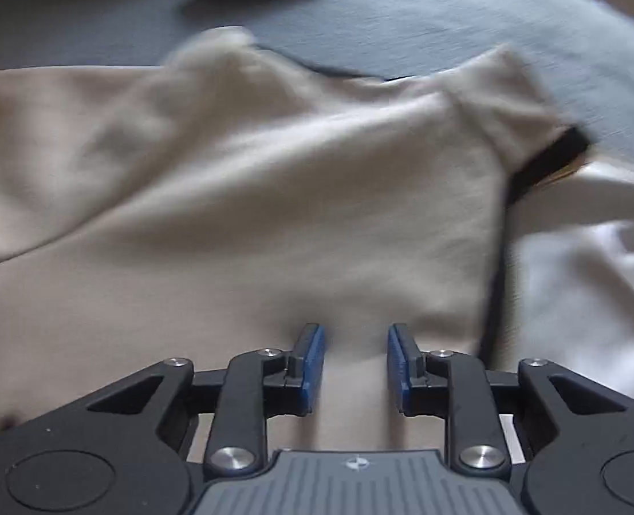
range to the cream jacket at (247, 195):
186mm
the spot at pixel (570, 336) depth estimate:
163mm
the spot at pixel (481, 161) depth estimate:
201mm
